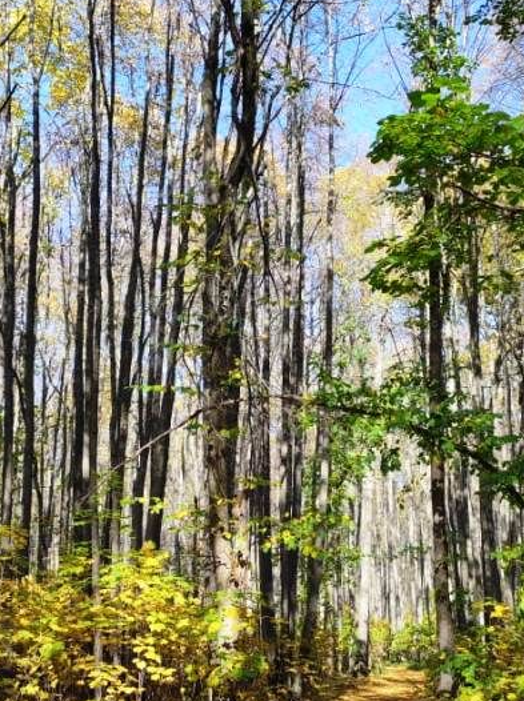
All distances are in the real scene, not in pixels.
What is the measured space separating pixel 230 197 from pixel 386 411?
261 cm

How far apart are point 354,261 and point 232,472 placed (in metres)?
14.8

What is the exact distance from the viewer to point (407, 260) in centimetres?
573

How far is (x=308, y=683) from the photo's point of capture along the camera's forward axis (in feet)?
38.5

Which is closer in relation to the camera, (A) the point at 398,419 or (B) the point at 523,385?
(A) the point at 398,419

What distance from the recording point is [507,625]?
30.0ft

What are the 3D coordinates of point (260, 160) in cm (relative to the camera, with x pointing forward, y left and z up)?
(717, -1, 196)

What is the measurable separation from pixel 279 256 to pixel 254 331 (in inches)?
142

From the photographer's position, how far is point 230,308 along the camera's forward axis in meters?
6.95

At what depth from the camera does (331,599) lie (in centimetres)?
2366

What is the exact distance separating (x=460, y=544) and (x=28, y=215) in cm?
1355

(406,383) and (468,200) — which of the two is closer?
(468,200)

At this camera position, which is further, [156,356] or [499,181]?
[156,356]

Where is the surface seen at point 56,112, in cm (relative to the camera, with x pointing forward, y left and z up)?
(1350, 387, 453)

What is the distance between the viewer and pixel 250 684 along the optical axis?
9.65 meters

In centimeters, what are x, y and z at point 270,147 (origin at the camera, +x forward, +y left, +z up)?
(1444, -21, 424)

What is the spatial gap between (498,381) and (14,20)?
1094 cm

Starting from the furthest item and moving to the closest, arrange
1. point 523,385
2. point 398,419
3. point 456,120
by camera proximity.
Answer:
point 523,385, point 398,419, point 456,120

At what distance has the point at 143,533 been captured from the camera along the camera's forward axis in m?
10.9

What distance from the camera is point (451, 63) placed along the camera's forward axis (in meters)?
7.06

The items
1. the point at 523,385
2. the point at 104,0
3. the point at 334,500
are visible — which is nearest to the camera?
the point at 334,500

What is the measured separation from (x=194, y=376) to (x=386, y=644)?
66.9 feet

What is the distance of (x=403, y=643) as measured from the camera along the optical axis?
22.3 meters
